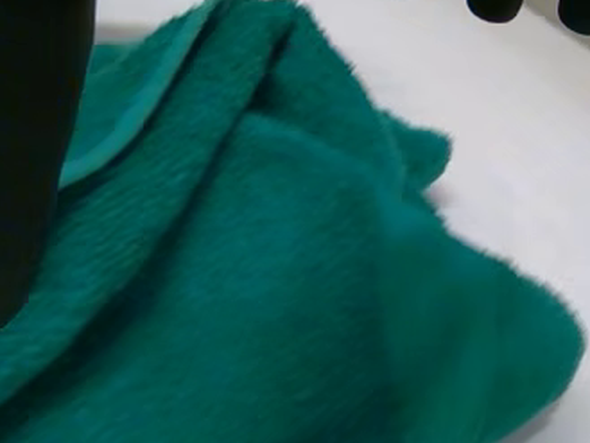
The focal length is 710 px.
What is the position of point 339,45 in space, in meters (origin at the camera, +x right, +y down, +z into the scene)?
(0.035, -0.135, 0.552)

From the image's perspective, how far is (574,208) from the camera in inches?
17.73

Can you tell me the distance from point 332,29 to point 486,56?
0.543 feet

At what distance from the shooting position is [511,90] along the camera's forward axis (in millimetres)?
600

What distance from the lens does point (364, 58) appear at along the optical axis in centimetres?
54.9

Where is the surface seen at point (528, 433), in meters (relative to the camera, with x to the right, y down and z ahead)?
(0.095, 0.086, 0.277)

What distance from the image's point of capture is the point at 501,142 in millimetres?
502

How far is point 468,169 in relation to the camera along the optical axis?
0.451 metres

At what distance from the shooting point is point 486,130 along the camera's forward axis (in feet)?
1.678

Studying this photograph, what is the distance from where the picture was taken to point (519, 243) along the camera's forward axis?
0.395 metres

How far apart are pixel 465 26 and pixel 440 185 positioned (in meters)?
0.349

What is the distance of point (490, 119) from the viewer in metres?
0.530
